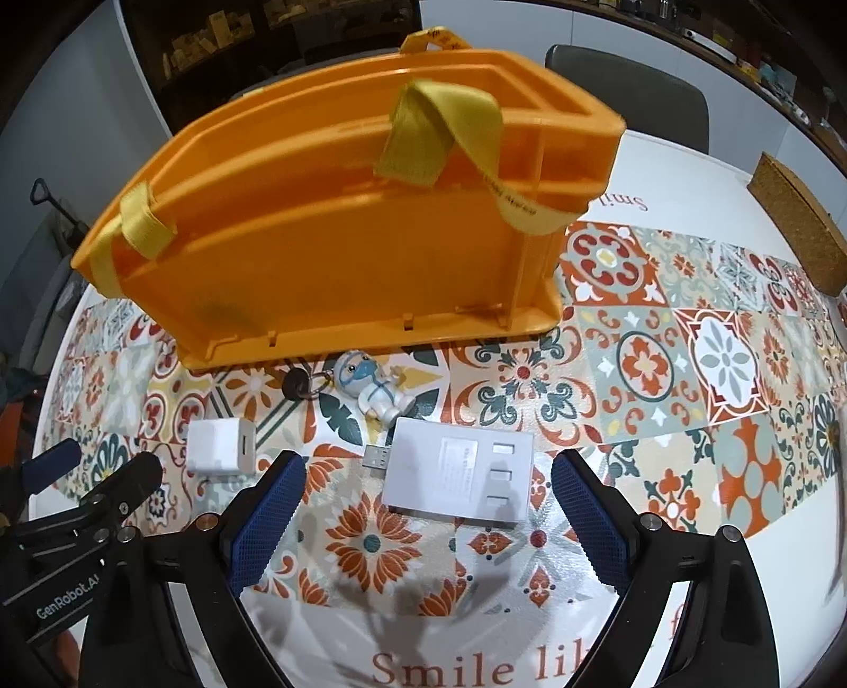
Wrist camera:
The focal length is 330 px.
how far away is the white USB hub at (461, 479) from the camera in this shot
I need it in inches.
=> ~6.1 inches
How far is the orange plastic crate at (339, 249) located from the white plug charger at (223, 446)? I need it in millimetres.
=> ~138 millimetres
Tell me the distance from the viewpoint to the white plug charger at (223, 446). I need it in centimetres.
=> ~17.0 centimetres
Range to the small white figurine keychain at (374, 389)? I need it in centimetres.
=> ~18.1 centimetres
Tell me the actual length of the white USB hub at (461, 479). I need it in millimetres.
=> ~75 millimetres
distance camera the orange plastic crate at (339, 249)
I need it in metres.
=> ~0.139 metres
